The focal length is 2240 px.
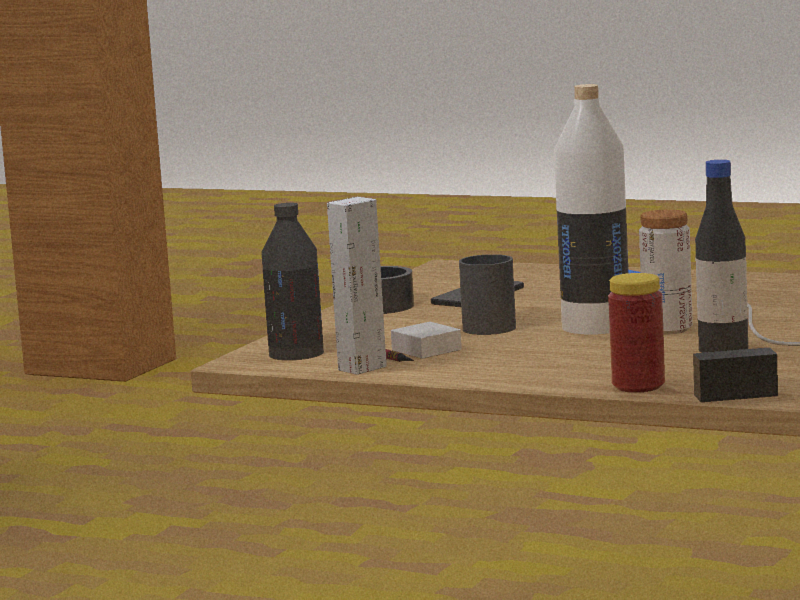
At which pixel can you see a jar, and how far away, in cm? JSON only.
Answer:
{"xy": [636, 332], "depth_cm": 252.2}

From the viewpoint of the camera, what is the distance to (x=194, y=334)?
6.083 m

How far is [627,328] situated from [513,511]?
1.896 meters

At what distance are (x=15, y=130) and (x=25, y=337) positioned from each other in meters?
0.534

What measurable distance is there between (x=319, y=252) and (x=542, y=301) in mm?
4118

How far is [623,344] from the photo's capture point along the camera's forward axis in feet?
8.302

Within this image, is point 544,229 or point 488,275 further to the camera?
point 544,229

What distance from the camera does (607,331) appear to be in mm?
2836

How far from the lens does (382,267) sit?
3096mm

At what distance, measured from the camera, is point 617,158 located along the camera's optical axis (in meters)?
2.803

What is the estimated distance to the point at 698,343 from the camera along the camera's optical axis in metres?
2.720

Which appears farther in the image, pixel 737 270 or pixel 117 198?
pixel 117 198

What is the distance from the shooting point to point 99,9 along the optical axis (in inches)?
213.65

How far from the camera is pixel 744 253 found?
267.8cm

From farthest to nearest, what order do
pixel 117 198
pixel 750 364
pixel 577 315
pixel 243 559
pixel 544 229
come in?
1. pixel 544 229
2. pixel 117 198
3. pixel 243 559
4. pixel 577 315
5. pixel 750 364

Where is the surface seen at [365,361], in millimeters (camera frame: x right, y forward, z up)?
(-42, 2708, -74)

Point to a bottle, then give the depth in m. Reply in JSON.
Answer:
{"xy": [589, 214], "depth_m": 2.803}

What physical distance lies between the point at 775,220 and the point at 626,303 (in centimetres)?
479.1

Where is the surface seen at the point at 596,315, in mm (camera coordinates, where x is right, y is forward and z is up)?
(249, 2830, -20)
